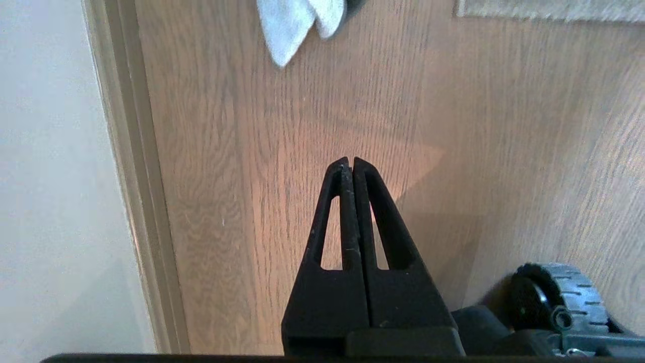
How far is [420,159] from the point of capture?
0.479 metres

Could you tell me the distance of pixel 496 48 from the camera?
418 millimetres

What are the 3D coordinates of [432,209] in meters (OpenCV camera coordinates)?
(0.171, 0.033, 0.510)

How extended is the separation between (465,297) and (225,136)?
18.90 inches

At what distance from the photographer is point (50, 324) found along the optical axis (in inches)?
13.07

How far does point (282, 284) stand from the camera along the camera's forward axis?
1.869ft

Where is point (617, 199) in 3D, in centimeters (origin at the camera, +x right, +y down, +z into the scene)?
(44.5, 1.6, 49.2)

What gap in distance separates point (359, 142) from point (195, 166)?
0.793ft

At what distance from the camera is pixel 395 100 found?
1.468ft

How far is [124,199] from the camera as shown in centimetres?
42.7

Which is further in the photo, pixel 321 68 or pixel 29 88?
pixel 321 68

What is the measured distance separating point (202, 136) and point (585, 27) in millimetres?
516

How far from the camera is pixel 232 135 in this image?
1.532ft

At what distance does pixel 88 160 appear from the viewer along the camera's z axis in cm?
36.3

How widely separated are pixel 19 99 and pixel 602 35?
63.0 centimetres

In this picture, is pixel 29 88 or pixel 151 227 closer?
pixel 29 88
